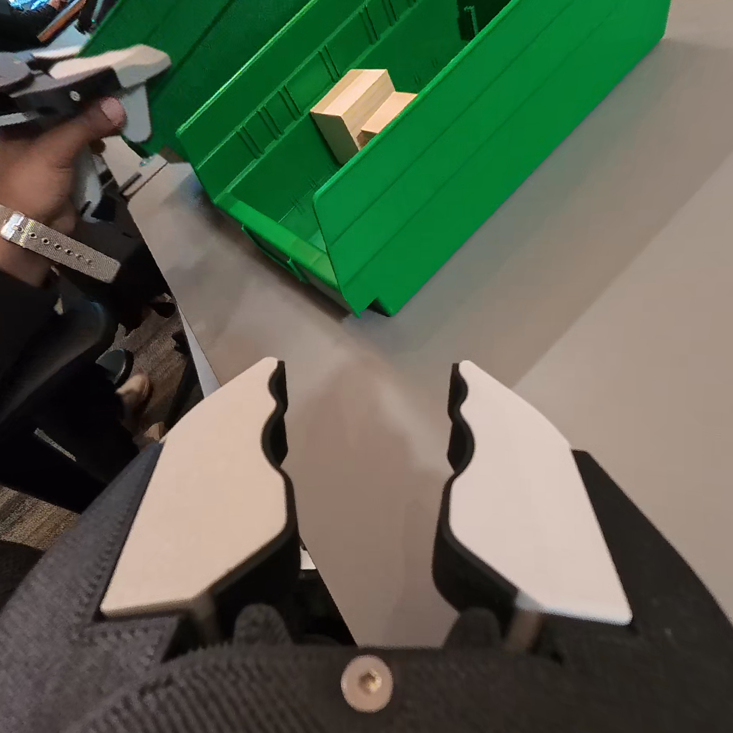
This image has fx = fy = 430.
[request] distance the point at (188, 217) and the point at (229, 414)
(Unit: inches) Round it. Answer in JSON.
[reply] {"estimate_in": 19}
[request] The point at (418, 240) is how far from the camera in inches? Round it. Answer in JSON.
[reply] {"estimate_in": 10}
[request] Judging from the image, how far is the point at (418, 240) from the point at (662, 364) in inches? Round it. Answer in JSON.
[reply] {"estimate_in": 5}
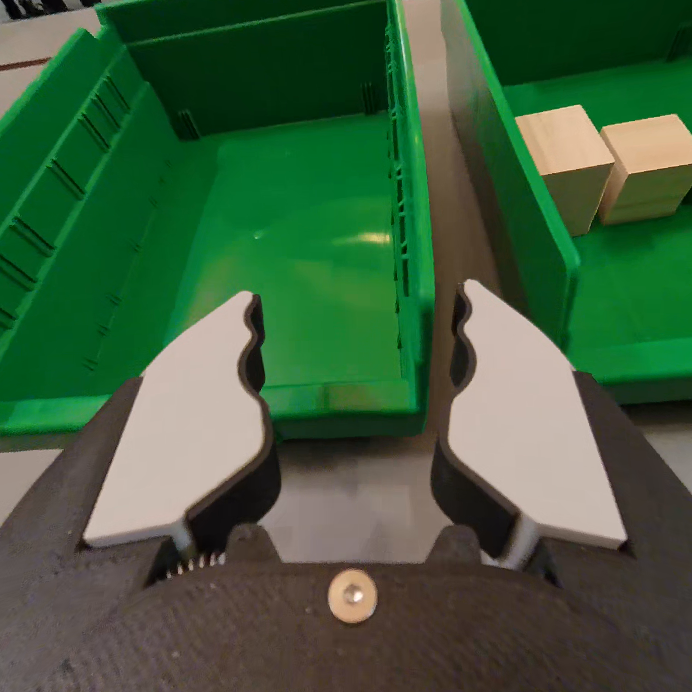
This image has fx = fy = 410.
[request] distance the point at (145, 423) and the point at (239, 469)
(Unit: inches) Round it. Answer in JSON.
[reply] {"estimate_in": 1}
[request] The point at (538, 183) is how far from the camera in inches? Round it. Answer in JSON.
[reply] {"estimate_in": 5}
[request] Judging from the image, how far is the point at (538, 183) from the point at (477, 490) in inches? Round it. Answer in JSON.
[reply] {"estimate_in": 4}
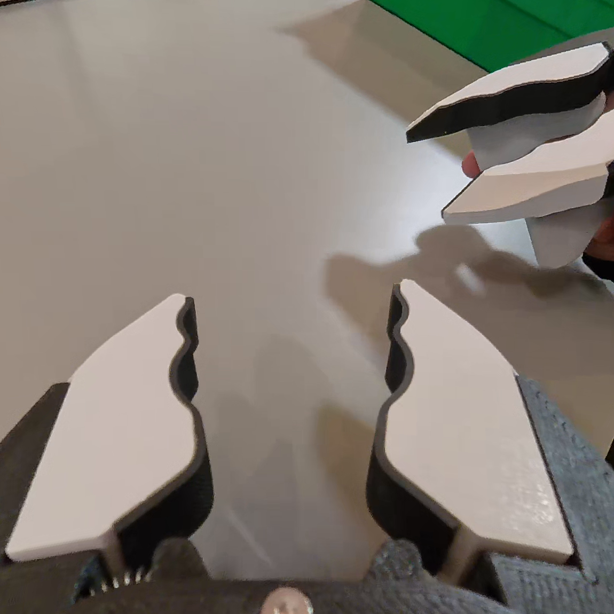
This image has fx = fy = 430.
[request] distance the point at (10, 363) and the point at (65, 414)
(Unit: inches) Round it. Answer in JSON.
[reply] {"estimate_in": 5}
[request] The point at (277, 152) is how far from the camera in inches? Round it. Answer in JSON.
[reply] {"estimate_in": 11}
[request] Judging from the image, how far is the point at (588, 331) from the point at (598, 542) in inches? Round it. Answer in JSON.
[reply] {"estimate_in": 9}
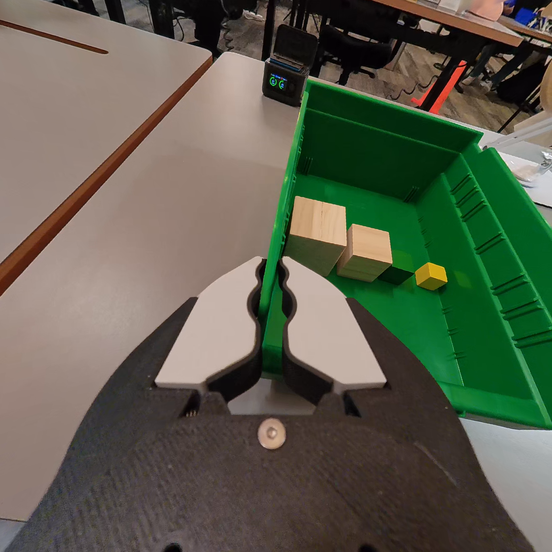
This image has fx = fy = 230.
[request] distance the point at (399, 284) and the point at (45, 190)
(Unit: inches) Round it. Answer in JSON.
[reply] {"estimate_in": 15}
[request] The point at (542, 400) is how far from the camera in inches? Round it. Answer in JSON.
[reply] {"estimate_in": 6}
[request] Judging from the image, how far is the point at (61, 48) from the point at (257, 126) in inches? Round it. Answer in JSON.
[reply] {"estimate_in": 15}
